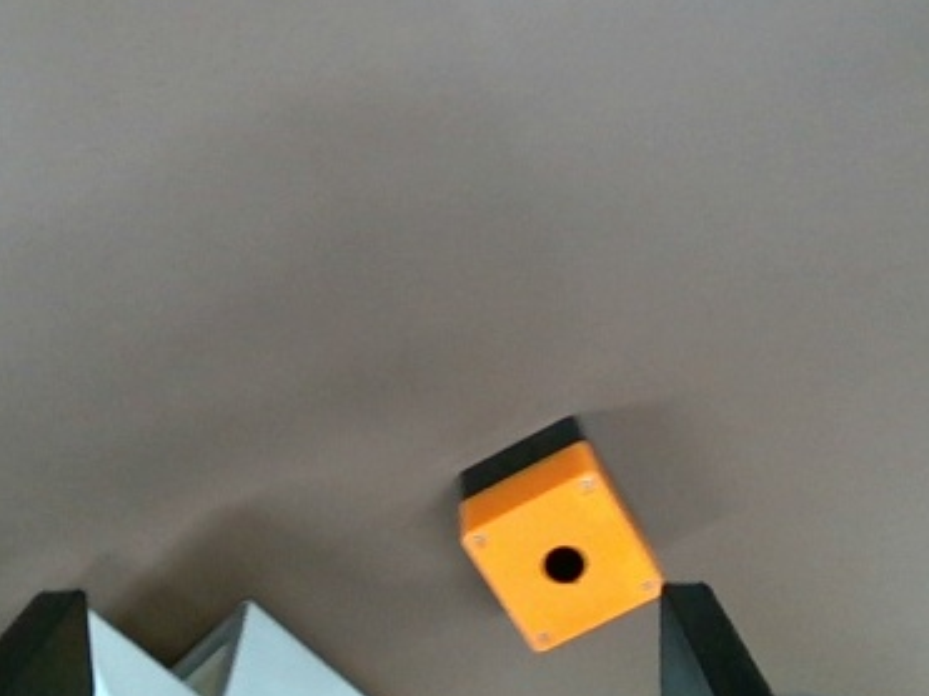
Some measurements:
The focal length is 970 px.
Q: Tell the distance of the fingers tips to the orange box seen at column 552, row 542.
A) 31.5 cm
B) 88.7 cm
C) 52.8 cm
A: A
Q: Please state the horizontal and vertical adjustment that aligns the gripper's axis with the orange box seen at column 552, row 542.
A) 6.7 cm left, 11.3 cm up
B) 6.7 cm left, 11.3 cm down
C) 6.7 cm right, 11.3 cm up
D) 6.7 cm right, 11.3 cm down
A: D
